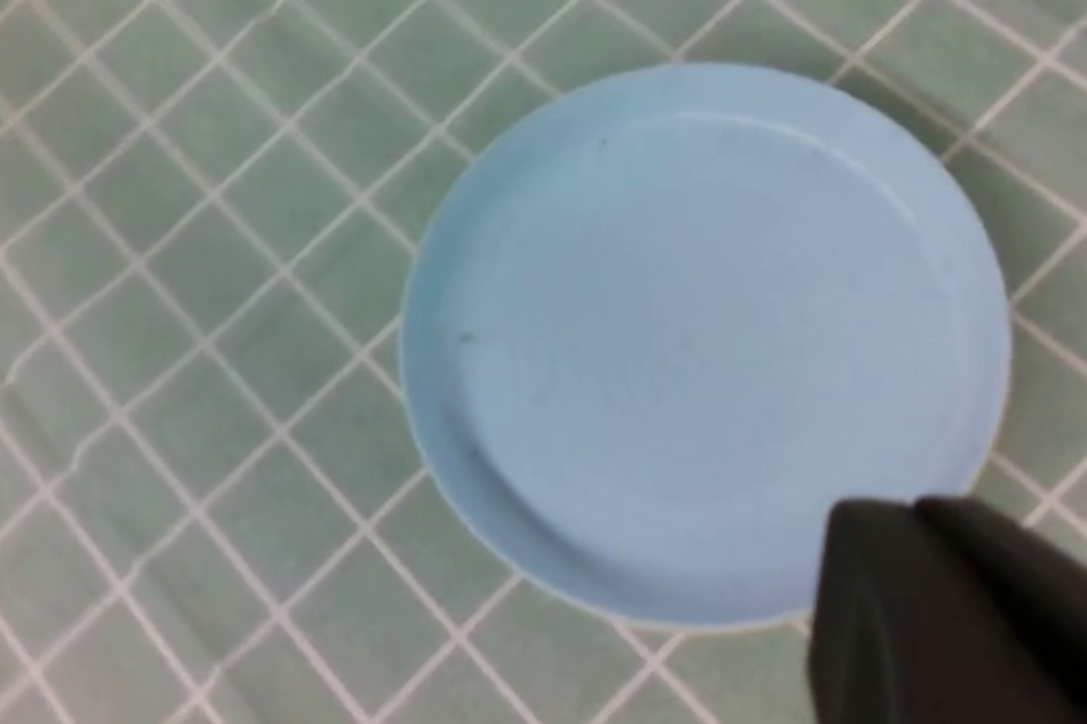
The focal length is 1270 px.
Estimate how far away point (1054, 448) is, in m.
0.397
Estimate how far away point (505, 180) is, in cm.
47.0
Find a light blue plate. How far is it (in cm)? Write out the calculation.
Pixel: (703, 313)
Edges: (463, 517), (934, 161)
Apparent span = sqrt((934 - 463)**2 + (517 - 161)**2) = 590 px
Physical span ~ 19.7 cm
Distance from the camera = focal length * physical span / apparent span = 1270 * 19.7 / 590 = 42.4 cm
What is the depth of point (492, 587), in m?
0.425
